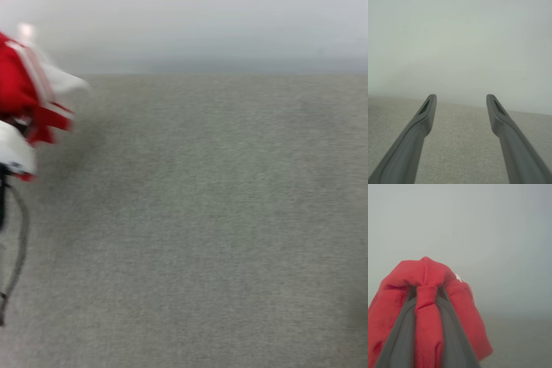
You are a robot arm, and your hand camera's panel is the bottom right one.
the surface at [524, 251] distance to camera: 0.512 metres
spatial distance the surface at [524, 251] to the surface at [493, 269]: 0.126 metres
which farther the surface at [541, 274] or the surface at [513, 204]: the surface at [541, 274]
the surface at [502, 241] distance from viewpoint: 0.485 metres
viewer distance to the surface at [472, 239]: 0.466 metres
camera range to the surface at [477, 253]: 0.490 metres
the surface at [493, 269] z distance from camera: 0.525 metres
